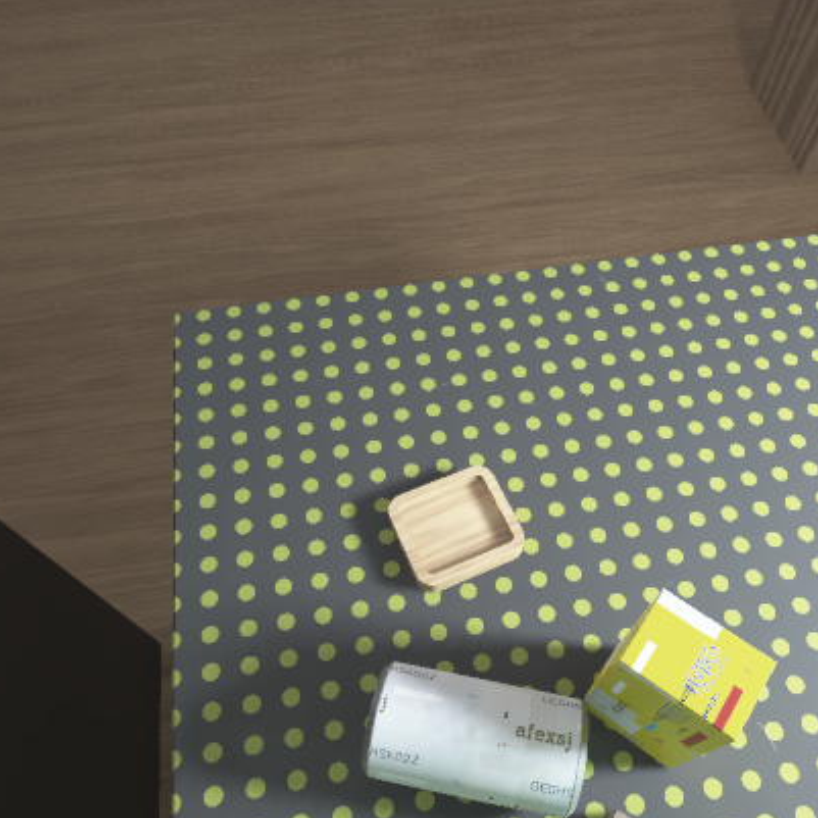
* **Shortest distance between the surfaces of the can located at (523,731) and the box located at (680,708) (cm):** 0.8
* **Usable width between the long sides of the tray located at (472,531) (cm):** 5.8
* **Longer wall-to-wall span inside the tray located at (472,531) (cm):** 6.6
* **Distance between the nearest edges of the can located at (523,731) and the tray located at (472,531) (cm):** 6.1
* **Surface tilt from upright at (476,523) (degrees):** 90
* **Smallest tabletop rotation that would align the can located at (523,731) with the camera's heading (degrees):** 73
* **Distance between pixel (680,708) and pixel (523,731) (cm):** 8.7
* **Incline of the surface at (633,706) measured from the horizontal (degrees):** 90
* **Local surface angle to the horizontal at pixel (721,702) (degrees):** 0
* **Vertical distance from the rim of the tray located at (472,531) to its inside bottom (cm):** 0.8
